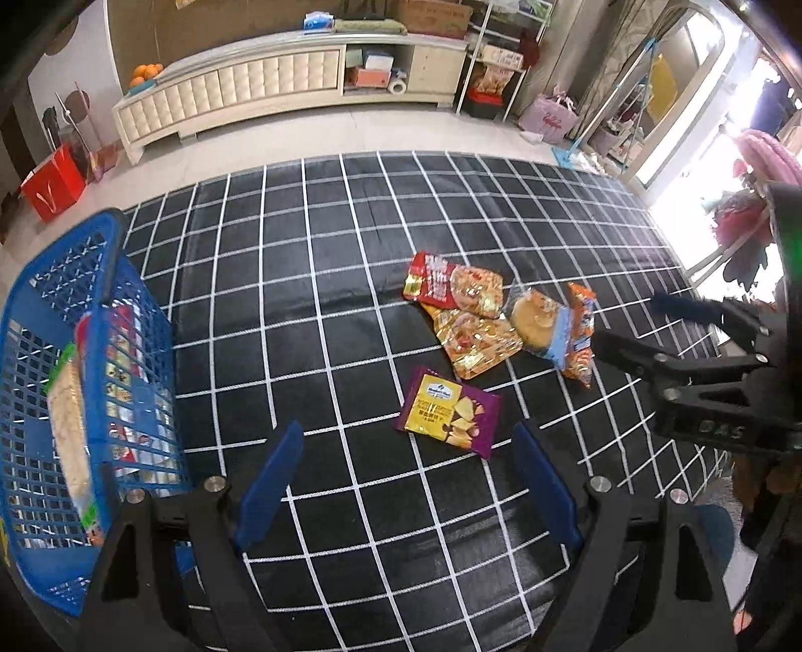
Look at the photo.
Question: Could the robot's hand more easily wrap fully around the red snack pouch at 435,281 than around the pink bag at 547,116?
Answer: yes

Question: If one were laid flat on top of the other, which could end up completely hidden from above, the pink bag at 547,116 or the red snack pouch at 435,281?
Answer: the red snack pouch

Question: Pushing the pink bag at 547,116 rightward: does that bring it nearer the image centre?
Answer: no

